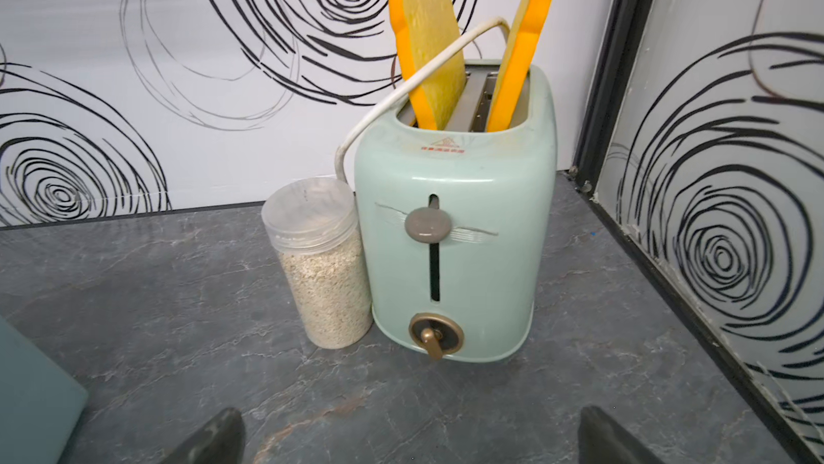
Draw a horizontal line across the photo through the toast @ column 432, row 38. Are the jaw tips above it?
No.

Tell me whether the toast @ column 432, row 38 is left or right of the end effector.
Right.

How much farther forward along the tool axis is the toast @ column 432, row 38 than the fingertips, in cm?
22.1 cm.

